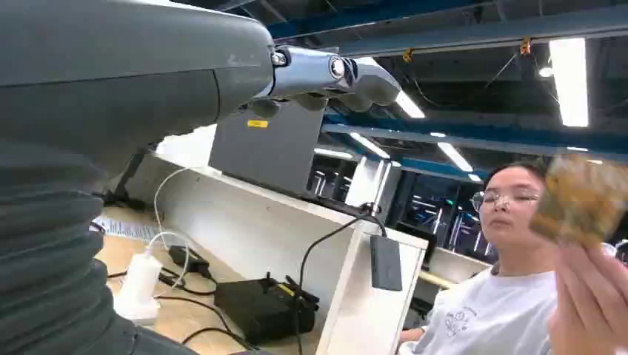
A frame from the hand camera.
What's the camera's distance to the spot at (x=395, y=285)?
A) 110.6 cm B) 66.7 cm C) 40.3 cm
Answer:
C)
